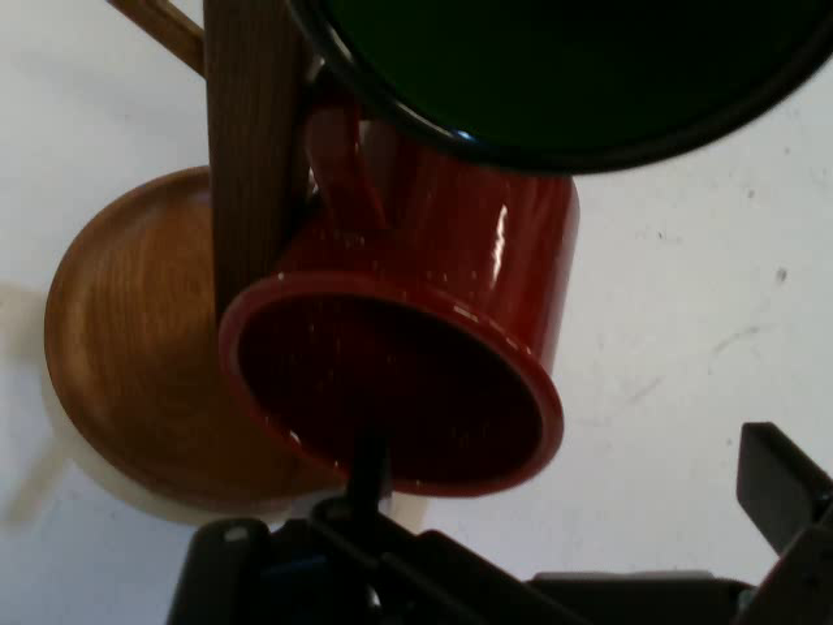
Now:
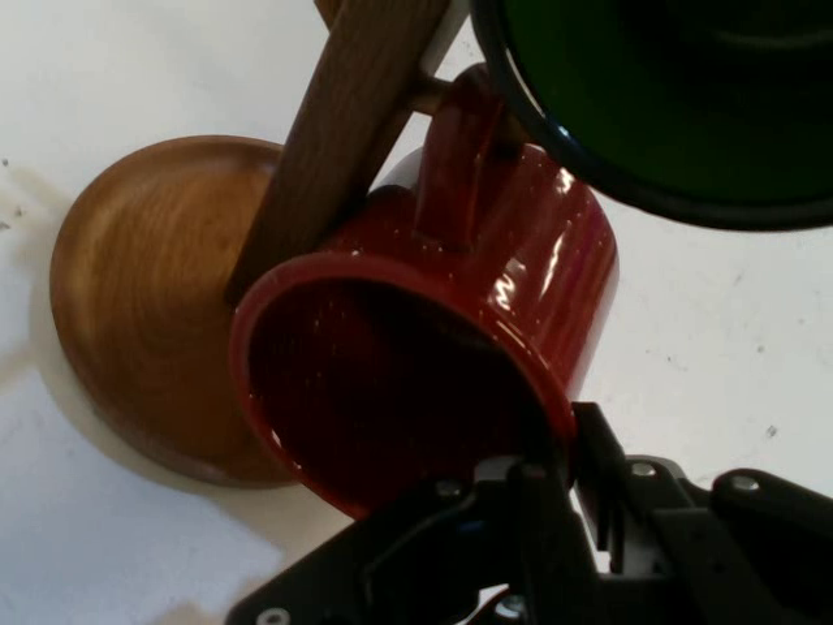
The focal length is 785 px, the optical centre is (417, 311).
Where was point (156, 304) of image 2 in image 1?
[156, 365]
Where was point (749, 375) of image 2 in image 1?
[745, 225]
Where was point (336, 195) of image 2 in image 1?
[275, 225]
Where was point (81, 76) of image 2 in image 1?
[12, 166]
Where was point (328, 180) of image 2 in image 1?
[262, 214]
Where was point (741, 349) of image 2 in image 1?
[731, 202]
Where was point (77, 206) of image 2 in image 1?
[51, 299]
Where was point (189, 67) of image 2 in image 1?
[109, 117]
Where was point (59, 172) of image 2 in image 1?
[25, 269]
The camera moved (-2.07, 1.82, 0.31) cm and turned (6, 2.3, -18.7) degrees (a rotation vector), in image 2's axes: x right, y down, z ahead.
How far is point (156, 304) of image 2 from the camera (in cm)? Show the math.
Match in image 1: (156, 365)
Lens distortion: small
With the camera's turn undone = (156, 365) rotated by (-6, -2.3, 18.7) degrees = (102, 354)
Shift in x = 102 - 156 = -54 px
Pixels from centre = 102 - 417 = -315 px
Depth = (focal length × move right - pixels from centre × move ahead) / shift = (785 × (-2.07) - (-315) × 0.31) / (-54) = (-1624.95 - (-97.65)) / (-54) = -1527.3 / (-54) = 28.3 cm
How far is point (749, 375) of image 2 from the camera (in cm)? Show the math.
Match in image 1: (745, 225)
Lens distortion: small
With the camera's turn undone = (745, 225) rotated by (-6, -2.3, 18.7) degrees = (706, 410)
Shift in x = 706 - 749 = -43 px
Pixels from centre = 706 - 417 = 289 px
Depth = (focal length × move right - pixels from centre × move ahead) / shift = (785 × (-2.07) - 289 × 0.31) / (-43) = (-1624.95 - 89.59) / (-43) = -1714.54 / (-43) = 39.9 cm
